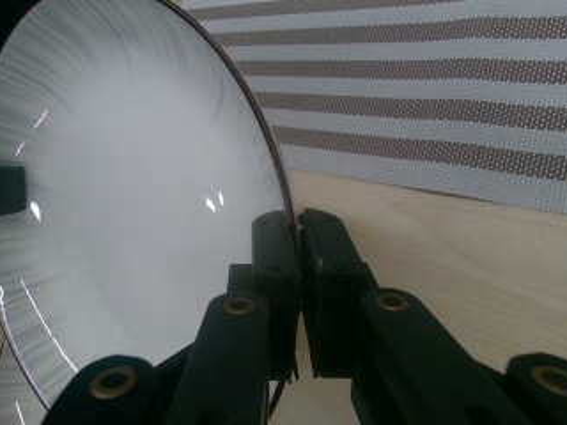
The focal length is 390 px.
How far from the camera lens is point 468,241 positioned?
7.57 inches

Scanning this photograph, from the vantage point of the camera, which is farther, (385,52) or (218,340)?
(385,52)

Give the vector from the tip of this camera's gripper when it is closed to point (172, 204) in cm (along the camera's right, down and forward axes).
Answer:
(-4.8, -1.0, 4.5)

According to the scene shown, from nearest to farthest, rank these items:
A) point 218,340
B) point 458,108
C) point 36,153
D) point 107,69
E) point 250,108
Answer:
1. point 218,340
2. point 250,108
3. point 107,69
4. point 36,153
5. point 458,108

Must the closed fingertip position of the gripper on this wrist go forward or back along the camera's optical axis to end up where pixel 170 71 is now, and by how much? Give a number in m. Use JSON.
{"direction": "forward", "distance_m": 0.021}

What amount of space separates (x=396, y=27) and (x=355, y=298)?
203 millimetres

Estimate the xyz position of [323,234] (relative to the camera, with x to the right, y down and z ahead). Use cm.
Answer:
(0.9, 0.5, 9.2)

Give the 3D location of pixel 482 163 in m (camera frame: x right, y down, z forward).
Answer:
(0.097, -0.024, 0.195)

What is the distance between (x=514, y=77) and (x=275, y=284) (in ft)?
0.610

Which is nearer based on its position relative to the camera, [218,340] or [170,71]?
[218,340]

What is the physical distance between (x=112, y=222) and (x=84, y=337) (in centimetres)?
5.9

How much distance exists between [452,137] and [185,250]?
0.479 ft

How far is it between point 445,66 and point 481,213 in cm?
8.2

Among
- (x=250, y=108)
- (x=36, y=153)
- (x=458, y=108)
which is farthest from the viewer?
(x=458, y=108)

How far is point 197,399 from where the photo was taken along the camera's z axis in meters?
0.048

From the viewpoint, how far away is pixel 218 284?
0.151m

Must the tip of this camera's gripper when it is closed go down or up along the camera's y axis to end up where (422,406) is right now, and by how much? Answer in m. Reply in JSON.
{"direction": "down", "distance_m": 0.018}

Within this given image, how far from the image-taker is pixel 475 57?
0.206 m

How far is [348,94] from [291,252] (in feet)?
0.561

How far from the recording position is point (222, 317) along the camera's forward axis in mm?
66

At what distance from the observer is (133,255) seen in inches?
6.66

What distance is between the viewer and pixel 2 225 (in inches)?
7.19

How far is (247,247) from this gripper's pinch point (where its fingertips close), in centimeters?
3.1

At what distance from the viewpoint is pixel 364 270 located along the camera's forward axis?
77 millimetres

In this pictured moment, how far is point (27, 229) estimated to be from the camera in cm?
18.4

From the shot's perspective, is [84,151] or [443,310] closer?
[84,151]

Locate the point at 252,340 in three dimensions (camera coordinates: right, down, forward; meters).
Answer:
(-0.005, 0.020, 0.060)
